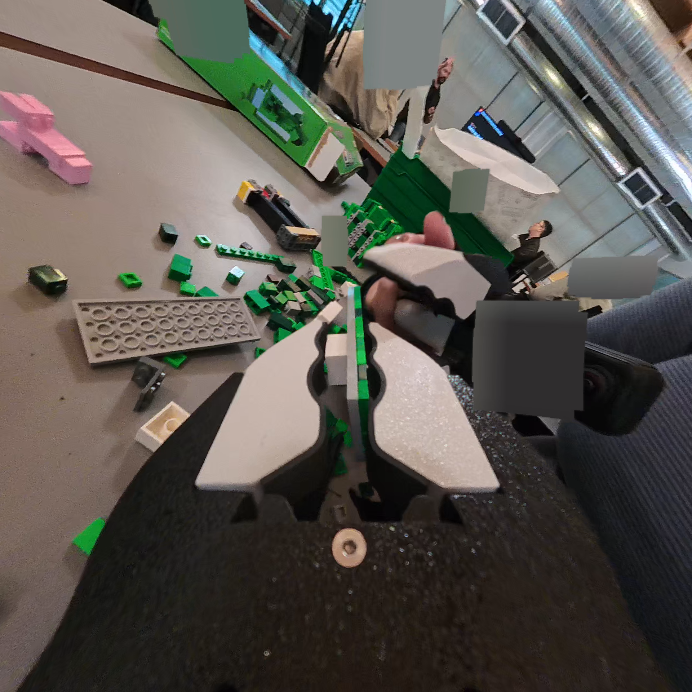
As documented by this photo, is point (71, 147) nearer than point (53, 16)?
Yes

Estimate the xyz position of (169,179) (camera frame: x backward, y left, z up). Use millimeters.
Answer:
(-236, 144, 135)

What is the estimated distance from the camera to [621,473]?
21.6 centimetres

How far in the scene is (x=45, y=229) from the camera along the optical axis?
0.146 metres

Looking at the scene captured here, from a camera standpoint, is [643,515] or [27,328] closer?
[27,328]

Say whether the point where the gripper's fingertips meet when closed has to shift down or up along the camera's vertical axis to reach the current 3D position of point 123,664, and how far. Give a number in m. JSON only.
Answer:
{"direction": "down", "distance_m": 0.051}

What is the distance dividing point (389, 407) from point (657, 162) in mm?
6292

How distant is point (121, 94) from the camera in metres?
0.269

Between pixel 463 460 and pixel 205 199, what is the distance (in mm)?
283

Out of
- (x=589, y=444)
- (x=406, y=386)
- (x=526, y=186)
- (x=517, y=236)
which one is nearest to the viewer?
(x=406, y=386)

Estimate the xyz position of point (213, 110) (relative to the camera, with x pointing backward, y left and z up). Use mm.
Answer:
(-393, 179, 318)

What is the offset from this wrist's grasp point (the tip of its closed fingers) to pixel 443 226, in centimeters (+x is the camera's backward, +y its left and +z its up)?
(-4.7, -6.4, 7.0)

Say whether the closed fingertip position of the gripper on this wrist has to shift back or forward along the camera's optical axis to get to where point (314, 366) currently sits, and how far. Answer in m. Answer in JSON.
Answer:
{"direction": "back", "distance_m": 0.046}

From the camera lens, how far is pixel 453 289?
15.1cm

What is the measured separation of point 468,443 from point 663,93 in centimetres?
540.0

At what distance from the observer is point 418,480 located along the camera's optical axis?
6.5 cm

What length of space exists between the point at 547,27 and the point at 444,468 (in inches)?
231.34

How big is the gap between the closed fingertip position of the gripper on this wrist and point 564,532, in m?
0.108

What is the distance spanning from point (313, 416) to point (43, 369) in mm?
113

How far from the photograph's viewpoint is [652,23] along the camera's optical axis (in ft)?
9.502

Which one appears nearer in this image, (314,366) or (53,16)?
(314,366)

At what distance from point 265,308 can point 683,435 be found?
0.302 meters

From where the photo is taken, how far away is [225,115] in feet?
1.340

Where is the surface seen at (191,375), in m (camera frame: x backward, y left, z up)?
(-0.148, 0.079, -0.015)

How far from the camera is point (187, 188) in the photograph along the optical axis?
247 millimetres

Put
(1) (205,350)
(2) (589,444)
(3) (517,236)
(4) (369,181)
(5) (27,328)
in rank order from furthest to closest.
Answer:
(4) (369,181), (3) (517,236), (2) (589,444), (1) (205,350), (5) (27,328)

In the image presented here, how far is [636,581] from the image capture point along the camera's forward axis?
0.612 feet
